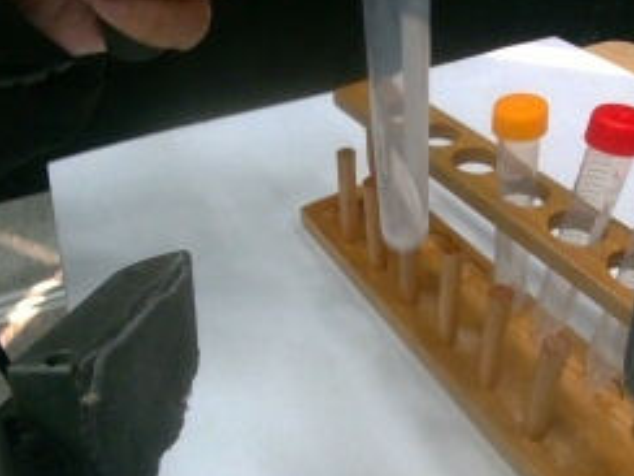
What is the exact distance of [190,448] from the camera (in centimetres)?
25.5

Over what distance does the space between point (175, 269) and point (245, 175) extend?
0.342m

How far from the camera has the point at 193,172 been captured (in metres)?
0.435

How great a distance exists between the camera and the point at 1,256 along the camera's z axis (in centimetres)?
142.2

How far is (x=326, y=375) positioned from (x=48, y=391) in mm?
223

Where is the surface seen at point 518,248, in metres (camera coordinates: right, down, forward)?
(0.090, 0.005, 0.247)

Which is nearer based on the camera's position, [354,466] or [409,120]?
[409,120]

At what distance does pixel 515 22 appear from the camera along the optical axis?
4.648 ft

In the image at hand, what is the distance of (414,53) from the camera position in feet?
0.463

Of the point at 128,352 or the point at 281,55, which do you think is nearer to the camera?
the point at 128,352

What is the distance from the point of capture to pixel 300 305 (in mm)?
317

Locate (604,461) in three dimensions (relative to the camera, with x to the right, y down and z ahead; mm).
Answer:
(114, 89, 213)

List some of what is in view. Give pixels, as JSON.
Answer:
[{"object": "wooden rack", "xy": [481, 334]}]

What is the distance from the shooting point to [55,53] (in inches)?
9.58

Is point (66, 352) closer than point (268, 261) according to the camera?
Yes

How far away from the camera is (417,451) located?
0.242 metres

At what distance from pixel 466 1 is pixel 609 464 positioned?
1300 mm
